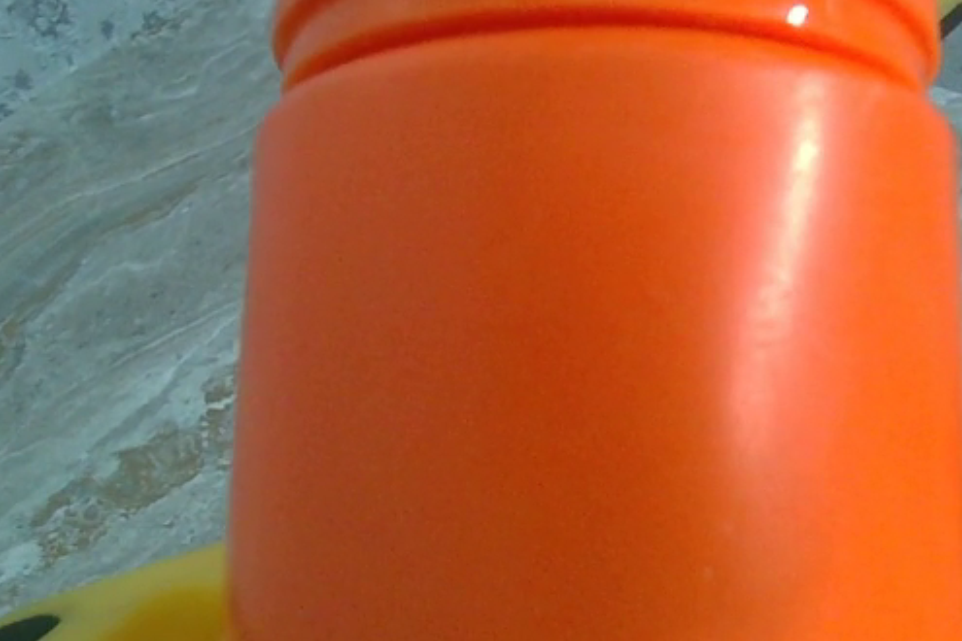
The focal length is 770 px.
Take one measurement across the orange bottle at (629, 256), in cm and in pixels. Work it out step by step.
Actual size ≈ 5.4 cm
Opposite edges: (251, 256), (959, 256)
Size in the image = 959 − 251 = 708 px
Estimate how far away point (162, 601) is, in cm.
6.6
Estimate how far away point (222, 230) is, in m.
0.371
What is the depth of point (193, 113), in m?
0.424
